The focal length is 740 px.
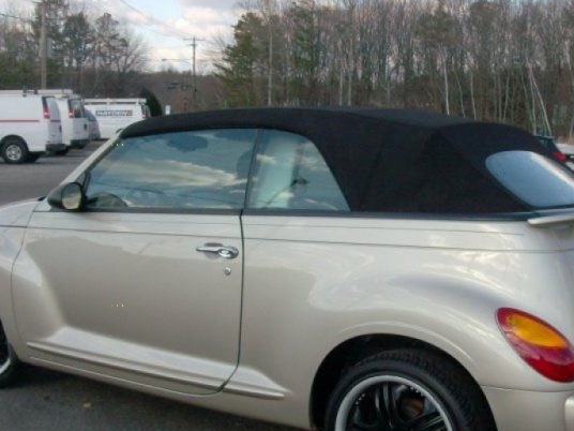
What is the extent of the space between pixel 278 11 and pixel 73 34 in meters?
24.1

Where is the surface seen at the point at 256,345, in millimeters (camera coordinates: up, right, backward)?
(-596, -139, -3390)

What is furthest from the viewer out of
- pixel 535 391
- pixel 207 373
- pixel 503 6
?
pixel 503 6

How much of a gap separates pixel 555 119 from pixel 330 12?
17502 mm

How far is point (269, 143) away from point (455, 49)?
47.6 m

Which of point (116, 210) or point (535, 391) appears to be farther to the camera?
point (116, 210)

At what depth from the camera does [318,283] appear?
3.21m

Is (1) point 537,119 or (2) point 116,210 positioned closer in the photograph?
(2) point 116,210

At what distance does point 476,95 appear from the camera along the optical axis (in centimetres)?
4860

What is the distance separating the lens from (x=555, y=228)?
9.29 feet

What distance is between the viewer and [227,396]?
11.4 feet

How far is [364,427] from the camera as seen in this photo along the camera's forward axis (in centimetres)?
314

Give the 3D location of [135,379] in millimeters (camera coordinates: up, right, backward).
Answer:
(-833, -771, -3793)

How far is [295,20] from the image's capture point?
53.3 meters

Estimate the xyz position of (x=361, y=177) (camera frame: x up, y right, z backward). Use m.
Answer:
(0.17, 0.33, -3.32)

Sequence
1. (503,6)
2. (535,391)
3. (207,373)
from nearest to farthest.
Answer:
(535,391) → (207,373) → (503,6)

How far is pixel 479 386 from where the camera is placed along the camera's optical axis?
286 centimetres

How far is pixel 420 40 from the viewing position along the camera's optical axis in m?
49.9

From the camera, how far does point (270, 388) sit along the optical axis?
335 cm

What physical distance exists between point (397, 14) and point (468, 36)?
225 inches

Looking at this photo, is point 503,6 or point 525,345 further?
point 503,6

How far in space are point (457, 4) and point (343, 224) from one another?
4812cm

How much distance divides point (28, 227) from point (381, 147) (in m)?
2.17
